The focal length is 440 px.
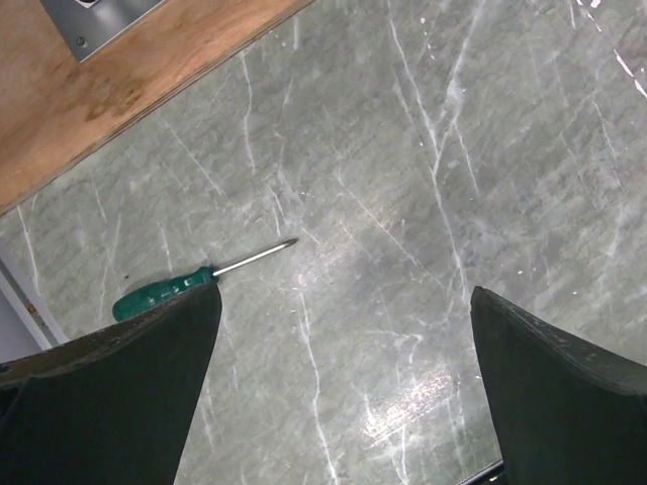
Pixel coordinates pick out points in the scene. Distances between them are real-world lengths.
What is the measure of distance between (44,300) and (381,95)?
344 millimetres

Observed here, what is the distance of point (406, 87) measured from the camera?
33.7 centimetres

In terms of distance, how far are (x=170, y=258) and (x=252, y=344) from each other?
10.1 centimetres

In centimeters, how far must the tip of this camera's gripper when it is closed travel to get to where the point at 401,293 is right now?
20.6

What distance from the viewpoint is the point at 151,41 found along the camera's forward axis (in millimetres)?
363

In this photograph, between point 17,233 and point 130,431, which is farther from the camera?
point 17,233

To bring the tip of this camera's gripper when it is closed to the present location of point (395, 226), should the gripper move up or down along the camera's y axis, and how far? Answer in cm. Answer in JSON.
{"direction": "up", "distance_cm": 3.1}

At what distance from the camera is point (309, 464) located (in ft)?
1.208

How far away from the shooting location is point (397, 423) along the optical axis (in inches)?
13.85

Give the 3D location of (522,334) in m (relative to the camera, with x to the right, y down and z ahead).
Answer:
(0.047, 0.022, 0.098)

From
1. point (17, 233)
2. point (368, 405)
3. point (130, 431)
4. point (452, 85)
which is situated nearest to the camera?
point (130, 431)

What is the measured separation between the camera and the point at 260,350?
1.217ft

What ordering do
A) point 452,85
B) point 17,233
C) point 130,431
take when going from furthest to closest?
point 17,233 > point 452,85 > point 130,431

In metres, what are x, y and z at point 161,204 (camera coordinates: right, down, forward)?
(-0.136, -0.032, 0.381)

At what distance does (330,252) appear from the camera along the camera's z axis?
355 millimetres

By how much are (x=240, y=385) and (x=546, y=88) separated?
0.343 metres

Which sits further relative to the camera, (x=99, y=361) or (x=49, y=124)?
(x=49, y=124)

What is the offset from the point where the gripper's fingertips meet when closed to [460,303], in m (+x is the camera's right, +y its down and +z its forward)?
(0.101, 0.030, 0.188)

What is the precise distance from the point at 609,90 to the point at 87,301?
46.1 cm

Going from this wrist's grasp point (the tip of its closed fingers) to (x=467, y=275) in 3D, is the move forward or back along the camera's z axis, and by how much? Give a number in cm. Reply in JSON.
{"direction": "forward", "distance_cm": 18.6}

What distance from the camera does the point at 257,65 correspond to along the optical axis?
1.179 ft

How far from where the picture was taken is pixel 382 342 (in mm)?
351

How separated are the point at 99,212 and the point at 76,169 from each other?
0.043m

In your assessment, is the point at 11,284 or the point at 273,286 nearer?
the point at 273,286

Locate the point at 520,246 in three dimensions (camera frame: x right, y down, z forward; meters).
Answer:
(0.153, 0.003, 0.326)

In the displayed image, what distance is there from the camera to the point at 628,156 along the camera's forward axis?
30.7 centimetres

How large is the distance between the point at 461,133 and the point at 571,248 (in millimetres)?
122
